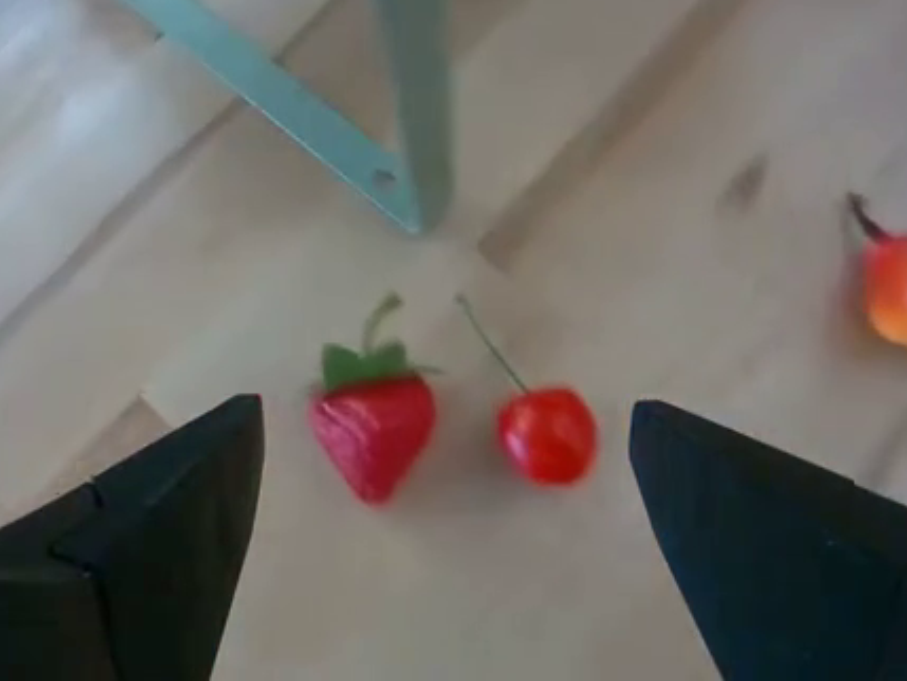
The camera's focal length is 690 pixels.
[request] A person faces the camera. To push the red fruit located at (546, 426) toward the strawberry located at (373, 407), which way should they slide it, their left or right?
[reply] right
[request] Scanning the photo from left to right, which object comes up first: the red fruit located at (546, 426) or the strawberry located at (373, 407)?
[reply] the strawberry
